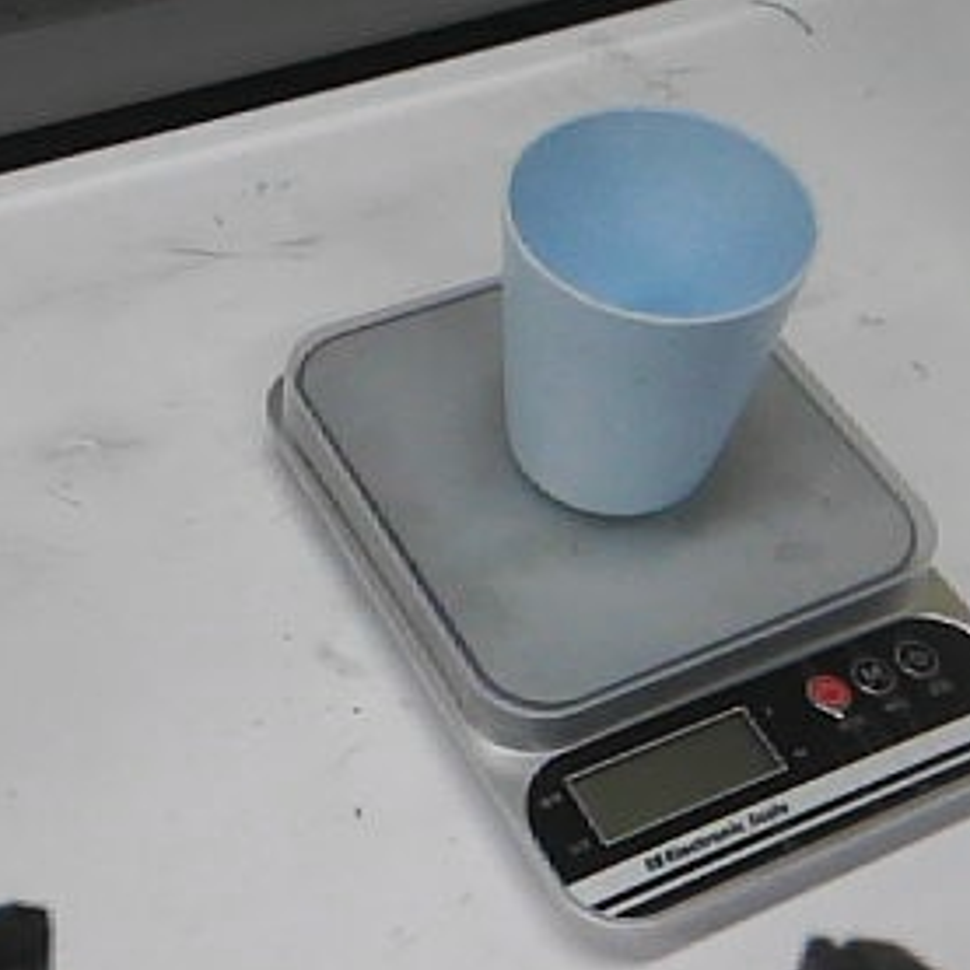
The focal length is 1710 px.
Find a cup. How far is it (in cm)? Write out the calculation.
Location: (656, 225)
Opposite edges: (646, 514), (665, 111)
Span in the image = sqrt((665 - 646)^2 + (514 - 111)^2) = 403 px
True span: about 10.0 cm
Depth = focal length * true span / span in the image = 1710 * 10.0 / 403 = 42.4 cm
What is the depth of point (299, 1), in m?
0.594
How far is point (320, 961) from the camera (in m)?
0.414
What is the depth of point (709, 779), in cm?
42.9
